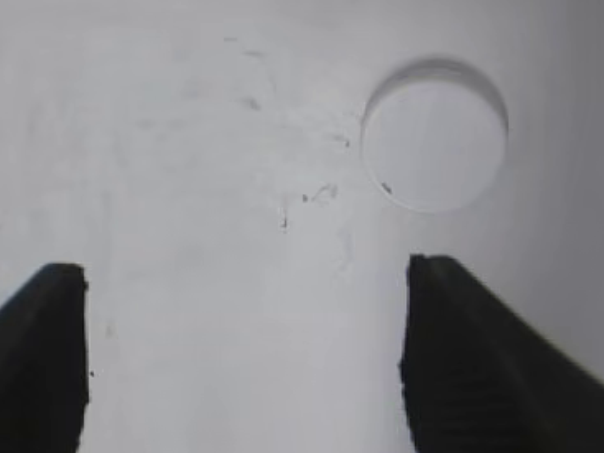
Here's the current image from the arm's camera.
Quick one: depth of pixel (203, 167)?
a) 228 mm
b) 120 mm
a)

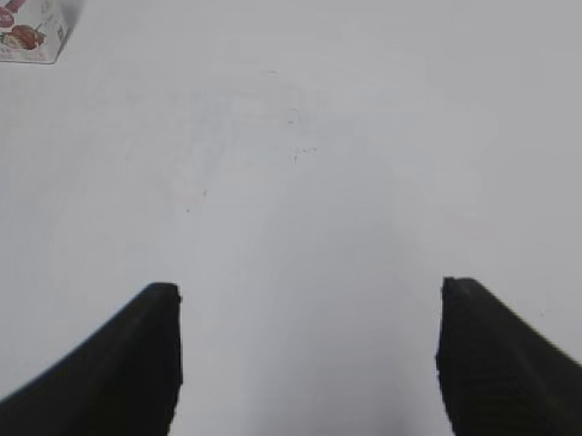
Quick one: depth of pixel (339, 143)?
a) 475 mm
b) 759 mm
a)

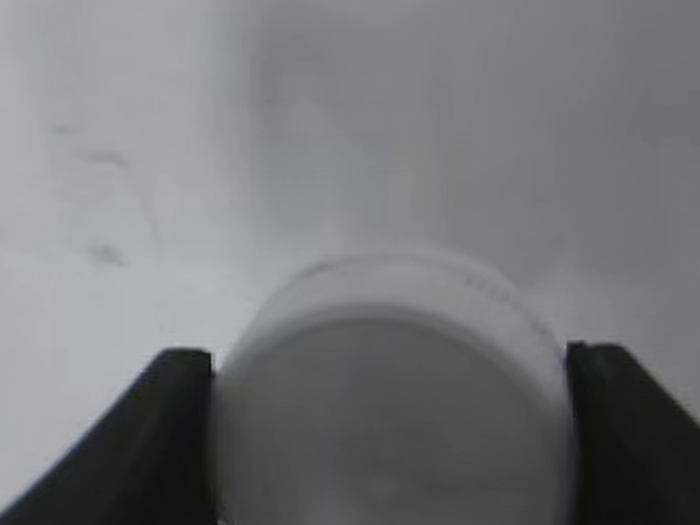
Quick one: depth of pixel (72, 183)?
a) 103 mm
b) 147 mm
b)

